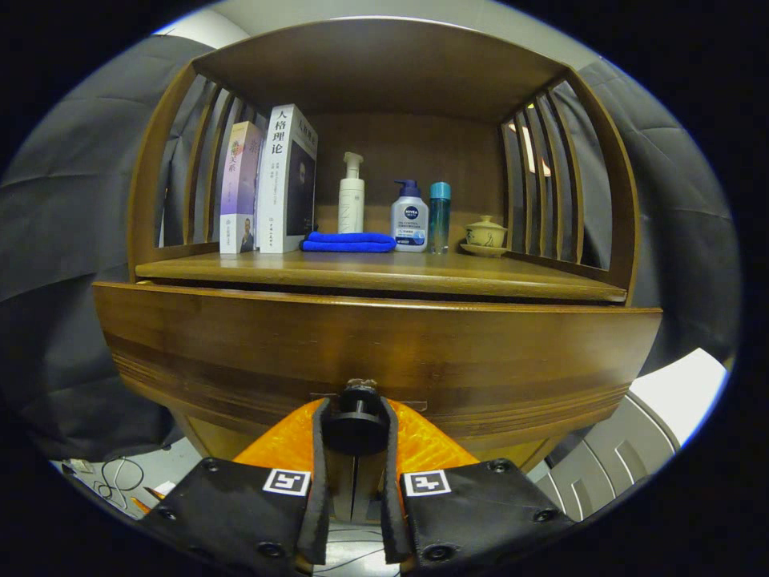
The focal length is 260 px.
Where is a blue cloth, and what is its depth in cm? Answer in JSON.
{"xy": [353, 241], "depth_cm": 37.3}
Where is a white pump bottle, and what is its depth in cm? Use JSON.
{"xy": [353, 185], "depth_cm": 40.3}
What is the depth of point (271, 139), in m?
0.291
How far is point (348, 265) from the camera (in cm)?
22.9
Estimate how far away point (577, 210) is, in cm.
24.0
